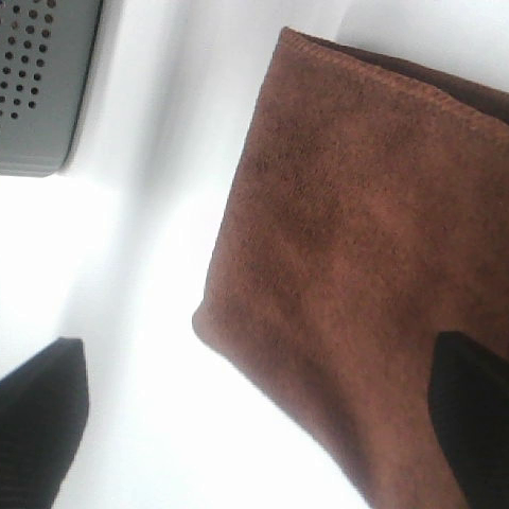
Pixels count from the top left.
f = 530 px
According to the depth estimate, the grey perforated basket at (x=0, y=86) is 13.0 inches from the camera.
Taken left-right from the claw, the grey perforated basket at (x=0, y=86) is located 6.0 inches to the left.
